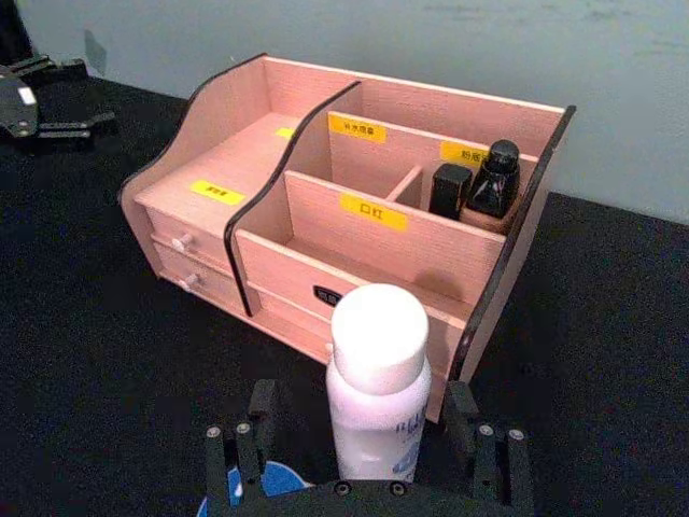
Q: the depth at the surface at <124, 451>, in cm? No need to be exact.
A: 27 cm
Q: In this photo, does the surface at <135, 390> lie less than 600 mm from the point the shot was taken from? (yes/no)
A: Yes
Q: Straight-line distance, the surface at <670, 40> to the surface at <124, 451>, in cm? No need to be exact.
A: 50 cm
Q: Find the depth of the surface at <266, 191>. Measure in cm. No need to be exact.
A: 30 cm
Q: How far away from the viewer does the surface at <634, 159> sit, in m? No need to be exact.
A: 0.39 m
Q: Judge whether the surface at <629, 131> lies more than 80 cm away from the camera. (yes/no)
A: No
